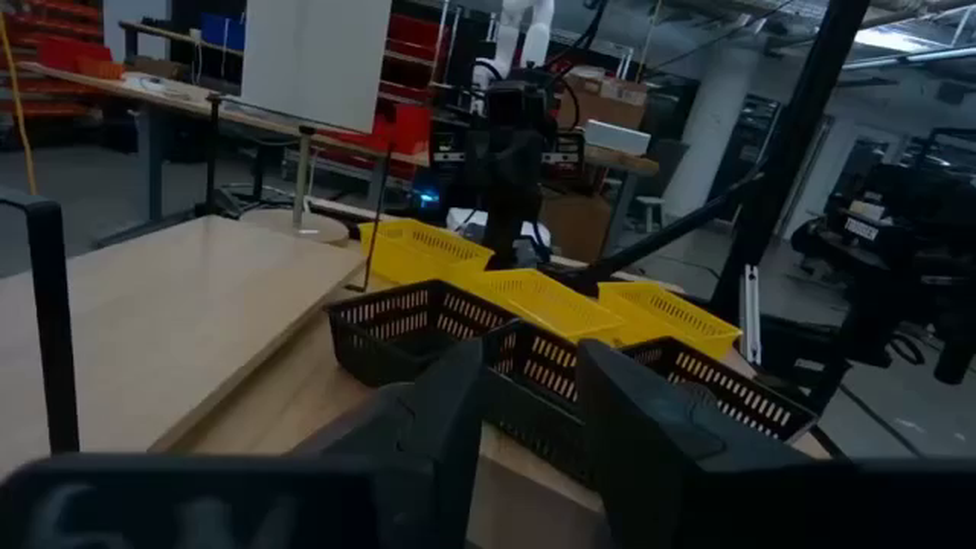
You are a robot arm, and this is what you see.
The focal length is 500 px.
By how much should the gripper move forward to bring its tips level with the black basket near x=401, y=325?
Roughly 36.9 cm.
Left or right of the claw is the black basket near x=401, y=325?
Left.
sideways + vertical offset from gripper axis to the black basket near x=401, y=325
Left: 10.5 cm, down: 16.5 cm.
